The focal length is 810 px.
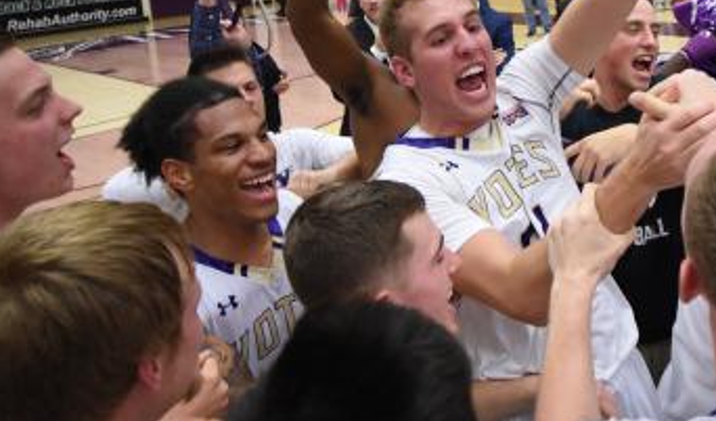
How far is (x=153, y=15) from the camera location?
1971 cm

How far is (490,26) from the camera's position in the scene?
6.22 meters

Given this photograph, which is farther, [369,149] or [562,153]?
[369,149]

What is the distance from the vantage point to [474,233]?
183cm

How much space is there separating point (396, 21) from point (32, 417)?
153 cm

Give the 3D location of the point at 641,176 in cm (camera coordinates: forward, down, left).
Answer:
(136, -6, -49)

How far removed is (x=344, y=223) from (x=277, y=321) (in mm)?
664

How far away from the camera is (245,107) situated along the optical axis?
2.39 m

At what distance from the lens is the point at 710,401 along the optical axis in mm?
1525

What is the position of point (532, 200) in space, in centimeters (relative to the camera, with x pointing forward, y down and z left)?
(222, -3, -49)

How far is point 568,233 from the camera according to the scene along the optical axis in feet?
4.70

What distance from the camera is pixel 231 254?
2.28 metres

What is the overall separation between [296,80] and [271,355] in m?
9.89

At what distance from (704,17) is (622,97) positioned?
3.40ft

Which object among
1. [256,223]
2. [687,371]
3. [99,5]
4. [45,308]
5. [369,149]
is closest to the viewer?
[45,308]

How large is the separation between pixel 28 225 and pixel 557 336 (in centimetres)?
87

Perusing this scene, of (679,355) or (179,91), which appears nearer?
(679,355)

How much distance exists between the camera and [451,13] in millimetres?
2292

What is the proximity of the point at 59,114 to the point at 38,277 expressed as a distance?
0.90m

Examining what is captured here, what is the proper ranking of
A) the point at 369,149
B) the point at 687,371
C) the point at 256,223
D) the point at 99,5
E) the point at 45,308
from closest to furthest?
the point at 45,308, the point at 687,371, the point at 256,223, the point at 369,149, the point at 99,5

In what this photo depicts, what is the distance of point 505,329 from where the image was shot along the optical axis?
2.07 meters

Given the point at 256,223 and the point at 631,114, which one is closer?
the point at 256,223

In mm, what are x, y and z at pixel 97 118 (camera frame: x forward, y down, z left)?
(10555, -1184, 3252)
